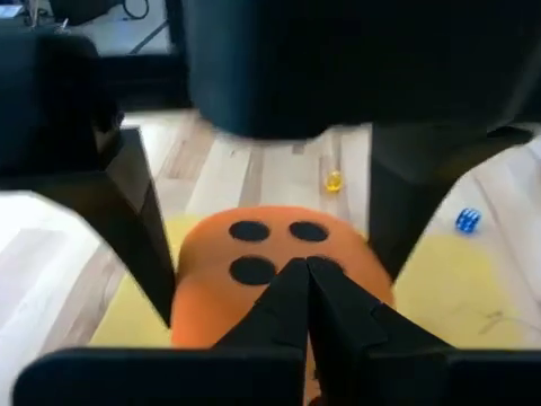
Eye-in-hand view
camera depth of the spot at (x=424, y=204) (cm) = 13.0
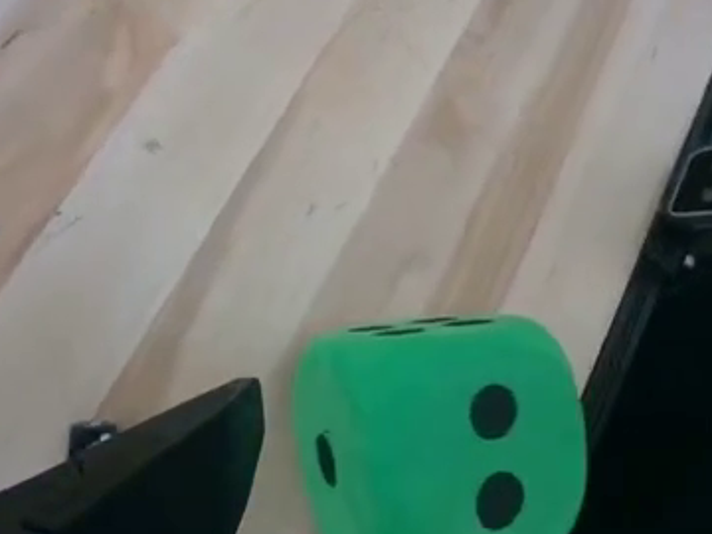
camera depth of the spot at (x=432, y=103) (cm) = 27.9
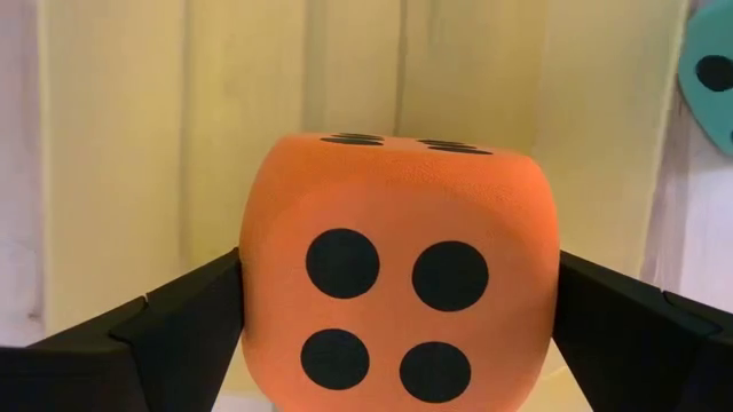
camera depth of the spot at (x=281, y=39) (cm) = 17.2
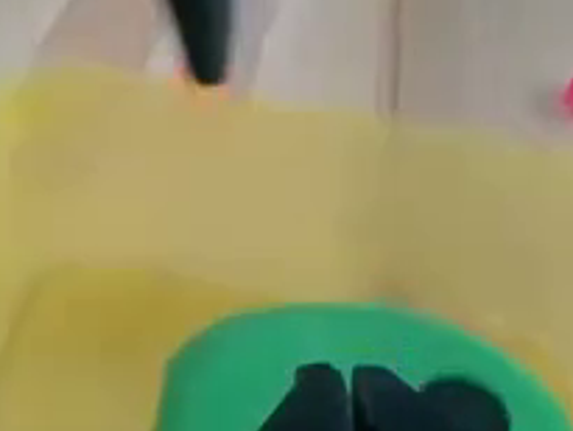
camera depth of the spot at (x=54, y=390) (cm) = 24.9
